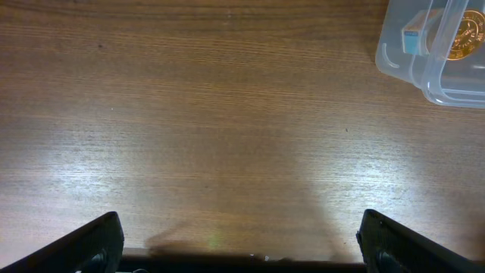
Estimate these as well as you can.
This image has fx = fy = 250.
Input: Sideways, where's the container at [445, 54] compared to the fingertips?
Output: I need to move sideways to line up with the container at [445, 54], and the move is 13.6cm right.
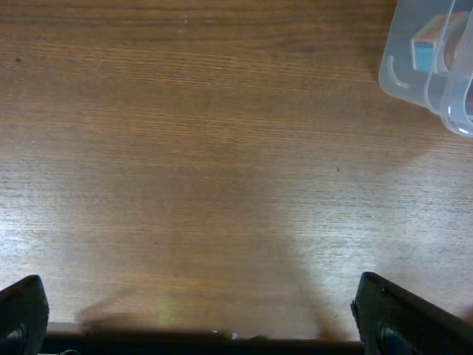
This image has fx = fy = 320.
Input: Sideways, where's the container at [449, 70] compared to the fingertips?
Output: I need to move sideways to line up with the container at [449, 70], and the move is 12.8cm right.
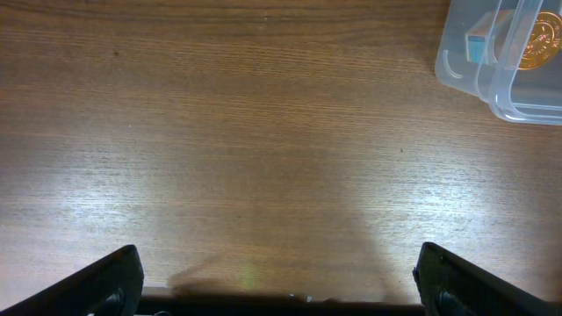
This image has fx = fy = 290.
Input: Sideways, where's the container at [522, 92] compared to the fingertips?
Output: I need to move sideways to line up with the container at [522, 92], and the move is 22.6cm right.
